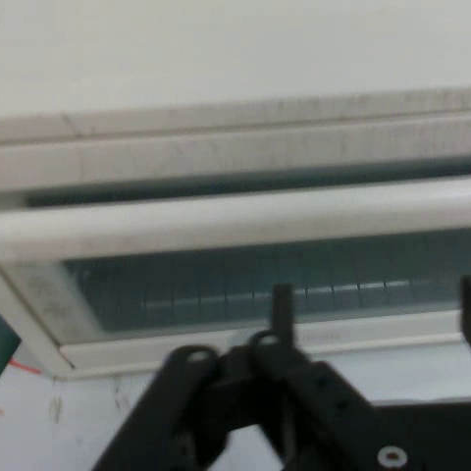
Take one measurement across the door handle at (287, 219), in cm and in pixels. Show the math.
True size ≈ 2.2 cm
Endpoints: (285, 194), (289, 241)
Size in the image = √((289 - 285)² + (241 - 194)²) = 47 px
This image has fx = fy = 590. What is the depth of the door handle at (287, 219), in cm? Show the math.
Depth = focal length × true size / size in the image = 590 × 2.2 / 47 = 27.6 cm
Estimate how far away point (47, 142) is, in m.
0.279
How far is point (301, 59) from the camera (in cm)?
28.8
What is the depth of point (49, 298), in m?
0.399
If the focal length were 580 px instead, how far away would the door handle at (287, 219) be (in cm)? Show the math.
Depth = focal length × true size / size in the image = 580 × 2.2 / 47 = 27.1 cm
